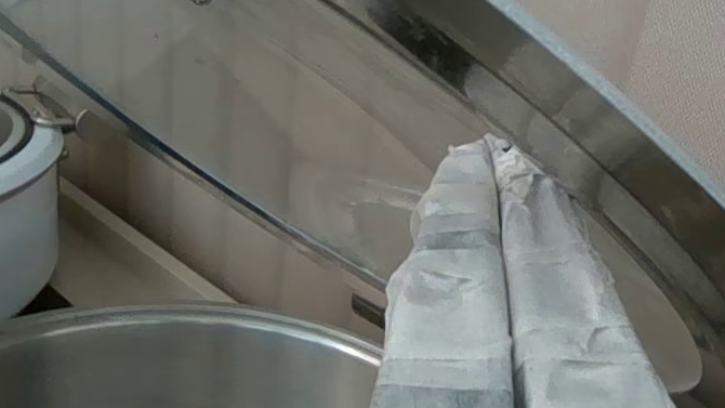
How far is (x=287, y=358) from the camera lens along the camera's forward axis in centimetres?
37.8

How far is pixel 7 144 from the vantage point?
1.809ft

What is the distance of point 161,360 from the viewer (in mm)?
379

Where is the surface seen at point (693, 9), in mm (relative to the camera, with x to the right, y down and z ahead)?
(142, -84, 280)

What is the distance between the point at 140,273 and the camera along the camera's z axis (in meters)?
0.627

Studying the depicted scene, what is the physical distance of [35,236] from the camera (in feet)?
1.843

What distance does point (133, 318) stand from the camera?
14.59 inches

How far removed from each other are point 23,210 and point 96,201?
173 millimetres

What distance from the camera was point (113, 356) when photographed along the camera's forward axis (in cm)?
37.2

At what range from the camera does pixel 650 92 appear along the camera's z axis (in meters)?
0.301

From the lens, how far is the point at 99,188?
724 millimetres

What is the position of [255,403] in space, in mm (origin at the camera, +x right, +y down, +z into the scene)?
(-57, 109, 386)

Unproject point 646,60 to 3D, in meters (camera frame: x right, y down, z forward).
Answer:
(0.129, -0.065, 0.299)

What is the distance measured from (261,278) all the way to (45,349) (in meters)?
0.238
